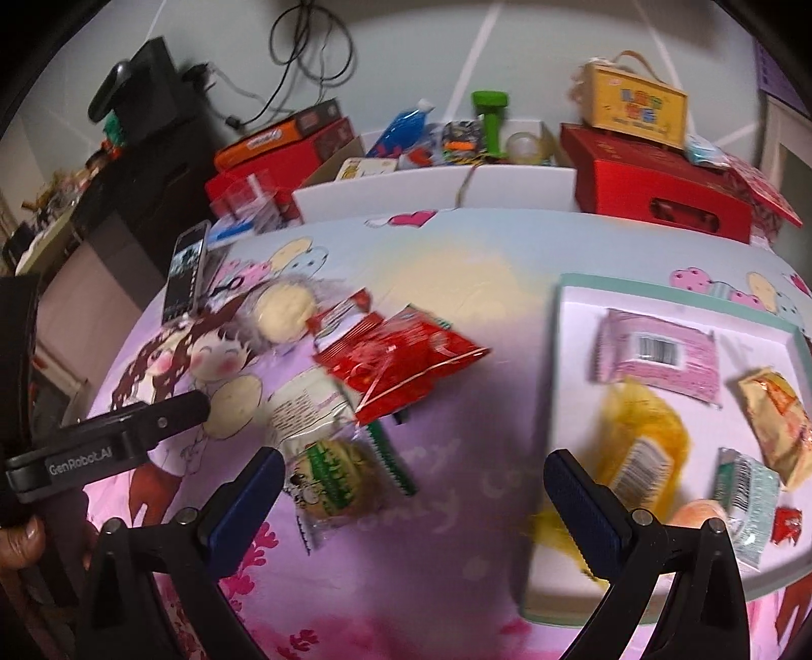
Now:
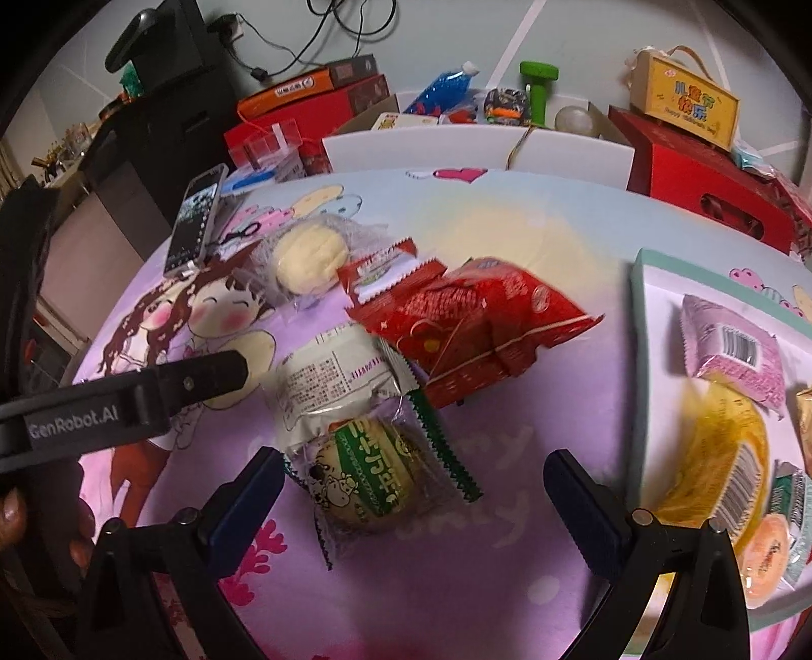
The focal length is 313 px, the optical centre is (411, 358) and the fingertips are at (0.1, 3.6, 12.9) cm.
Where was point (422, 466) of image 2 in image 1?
[371, 471]
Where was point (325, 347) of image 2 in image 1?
[298, 386]
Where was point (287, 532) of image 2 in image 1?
[277, 529]
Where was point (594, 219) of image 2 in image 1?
[530, 247]
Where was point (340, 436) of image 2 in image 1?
[311, 453]
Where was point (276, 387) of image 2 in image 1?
[264, 419]
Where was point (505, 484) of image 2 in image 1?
[438, 483]
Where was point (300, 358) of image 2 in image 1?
[281, 396]
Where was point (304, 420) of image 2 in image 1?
[285, 443]
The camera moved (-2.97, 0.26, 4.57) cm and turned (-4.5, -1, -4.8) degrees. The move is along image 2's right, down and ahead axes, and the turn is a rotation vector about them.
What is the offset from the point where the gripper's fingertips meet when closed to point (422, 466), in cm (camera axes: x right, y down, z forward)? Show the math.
Match in image 1: (371, 471)
Lens distortion: small
Without the rotation = (371, 471) rotated by (4.5, 1, 4.8) degrees = (369, 440)
Parallax in x = 369 - 422 = -53 px
Pixels from centre = 369 - 411 = -42 px
Depth = (focal length · move right - pixels from centre · move ahead) / parallax = (313 · (-2.97) - (-42) · 4.57) / (-53) = (-929.61 - (-191.94)) / (-53) = -737.67 / (-53) = 13.9 cm
Right of the camera ≈ 0.5 cm
Down from the camera ≈ 5.0 cm
From the fingertips = (right, down, depth) - fingertips = (0.5, 5.0, 13.9) - (0.1, 3.6, 12.9) = (0.4, 1.4, 1.0) cm
Would the fingertips close on that exact spot? maybe
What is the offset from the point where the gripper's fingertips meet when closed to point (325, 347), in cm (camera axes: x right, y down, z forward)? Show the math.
Match in image 1: (298, 386)
Lens distortion: too large to triangulate
Depth by eye ≈ 16.8 cm
Right of the camera ≈ -4.8 cm
Down from the camera ≈ -0.6 cm
From the fingertips = (right, down, depth) - fingertips = (-4.8, -0.6, 16.8) - (0.1, 3.6, 12.9) = (-4.9, -4.2, 3.9) cm
Would the fingertips close on that exact spot? no
